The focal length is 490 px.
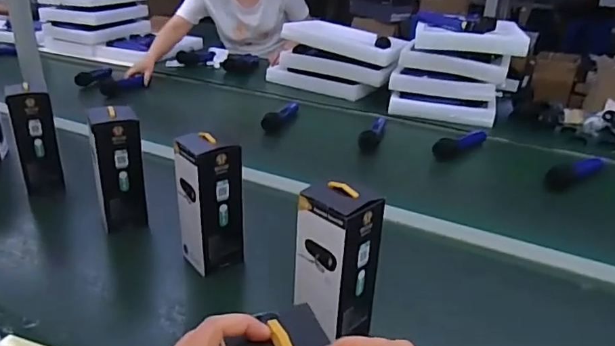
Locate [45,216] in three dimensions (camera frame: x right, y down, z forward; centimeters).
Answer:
(-52.1, 8.6, 94.3)

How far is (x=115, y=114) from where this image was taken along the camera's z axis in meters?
0.788

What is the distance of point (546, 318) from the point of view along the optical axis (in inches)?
32.43

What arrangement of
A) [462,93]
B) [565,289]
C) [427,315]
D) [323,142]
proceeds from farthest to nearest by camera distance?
[462,93], [323,142], [427,315], [565,289]

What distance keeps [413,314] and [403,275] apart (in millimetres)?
75

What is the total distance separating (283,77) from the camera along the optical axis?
5.803ft

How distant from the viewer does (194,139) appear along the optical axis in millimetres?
704

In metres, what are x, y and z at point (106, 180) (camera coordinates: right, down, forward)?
(-0.333, 0.012, 0.792)

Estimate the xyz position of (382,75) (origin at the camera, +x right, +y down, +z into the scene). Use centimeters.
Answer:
(22.9, -30.0, 152.8)

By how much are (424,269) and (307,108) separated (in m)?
0.684

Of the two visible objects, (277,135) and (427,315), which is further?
(277,135)

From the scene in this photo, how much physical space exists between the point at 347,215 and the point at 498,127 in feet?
3.552

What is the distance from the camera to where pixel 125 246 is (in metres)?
0.836

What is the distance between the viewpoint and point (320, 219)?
561 mm

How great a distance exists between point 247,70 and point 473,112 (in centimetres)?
86.9

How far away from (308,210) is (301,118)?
86.1 cm

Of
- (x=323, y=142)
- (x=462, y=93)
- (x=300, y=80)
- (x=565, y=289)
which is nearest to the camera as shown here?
(x=565, y=289)

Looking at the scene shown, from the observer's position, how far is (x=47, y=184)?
94.0 centimetres

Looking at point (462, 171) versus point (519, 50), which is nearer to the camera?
point (462, 171)

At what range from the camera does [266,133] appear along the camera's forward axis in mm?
1326

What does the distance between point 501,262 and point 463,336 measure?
0.153 m

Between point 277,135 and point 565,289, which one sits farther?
point 277,135

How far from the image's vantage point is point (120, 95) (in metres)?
1.645
